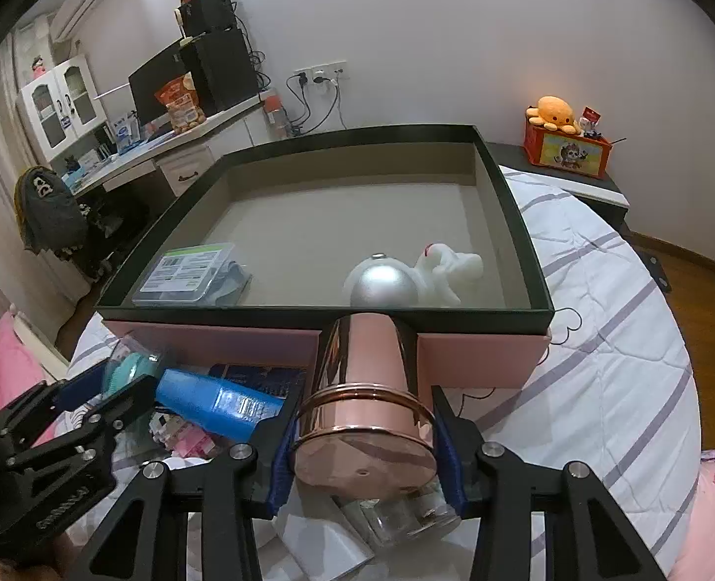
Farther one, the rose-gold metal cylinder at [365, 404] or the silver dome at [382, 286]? The silver dome
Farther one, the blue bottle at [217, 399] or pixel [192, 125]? Pixel [192, 125]
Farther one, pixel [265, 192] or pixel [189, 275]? Pixel [265, 192]
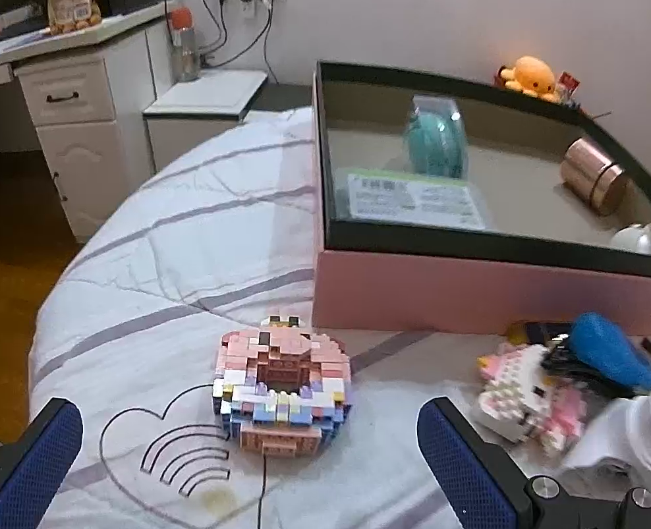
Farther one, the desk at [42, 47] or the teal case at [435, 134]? The desk
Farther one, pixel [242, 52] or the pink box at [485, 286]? Pixel [242, 52]
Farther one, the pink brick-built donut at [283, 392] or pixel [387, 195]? Pixel [387, 195]
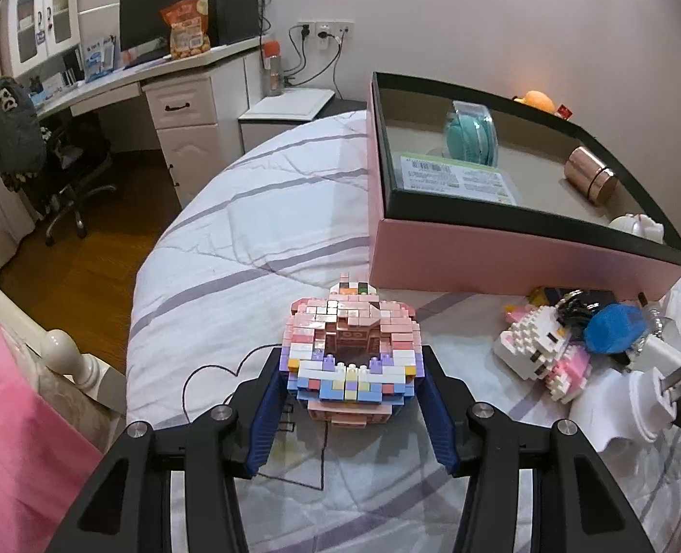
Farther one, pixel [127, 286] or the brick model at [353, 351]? Pixel [127, 286]
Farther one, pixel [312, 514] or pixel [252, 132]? Pixel [252, 132]
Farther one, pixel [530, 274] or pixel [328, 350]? Pixel [530, 274]
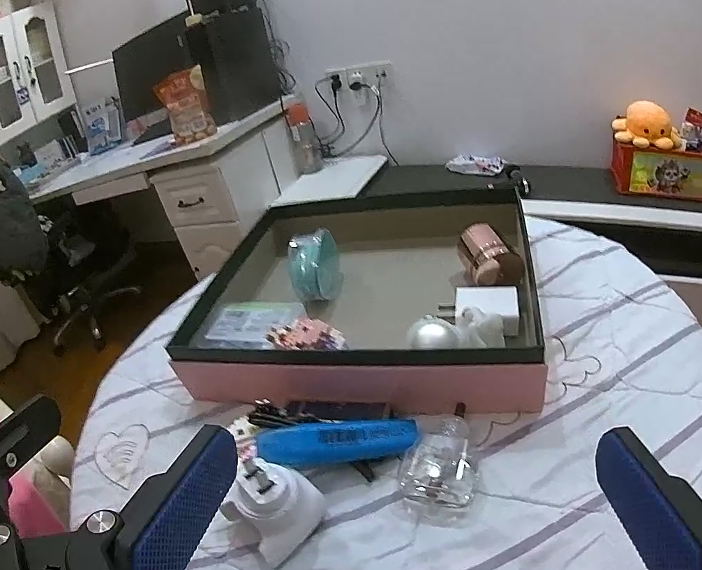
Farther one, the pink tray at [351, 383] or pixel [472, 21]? Pixel [472, 21]
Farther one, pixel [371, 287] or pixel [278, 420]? Pixel [371, 287]
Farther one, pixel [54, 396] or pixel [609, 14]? Pixel [54, 396]
